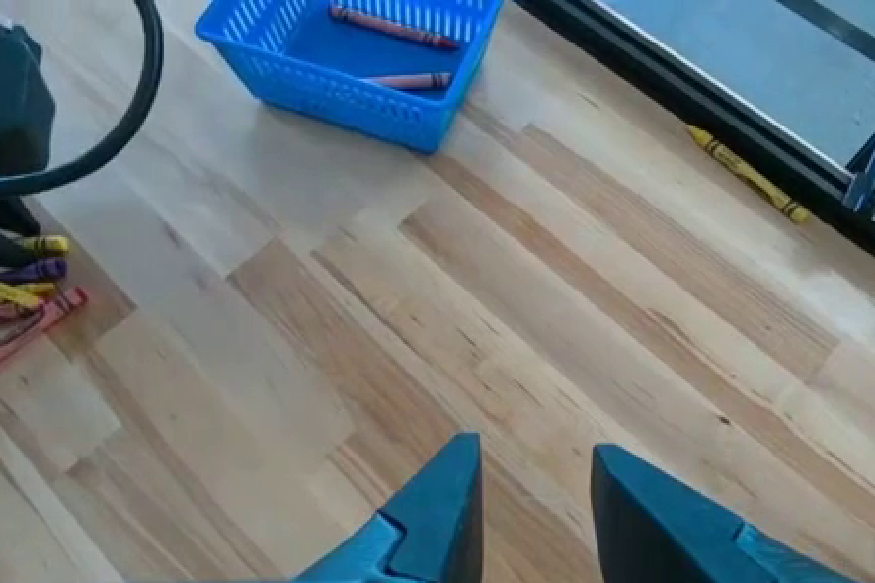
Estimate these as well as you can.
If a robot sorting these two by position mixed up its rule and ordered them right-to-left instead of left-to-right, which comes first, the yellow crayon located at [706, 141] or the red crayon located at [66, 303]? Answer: The yellow crayon
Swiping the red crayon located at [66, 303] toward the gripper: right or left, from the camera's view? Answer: Right
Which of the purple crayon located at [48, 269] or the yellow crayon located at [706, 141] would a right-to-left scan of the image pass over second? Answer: The purple crayon
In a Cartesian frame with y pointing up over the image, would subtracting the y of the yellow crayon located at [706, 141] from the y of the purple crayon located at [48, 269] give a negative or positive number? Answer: Negative
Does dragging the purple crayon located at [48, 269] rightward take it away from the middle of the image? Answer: No
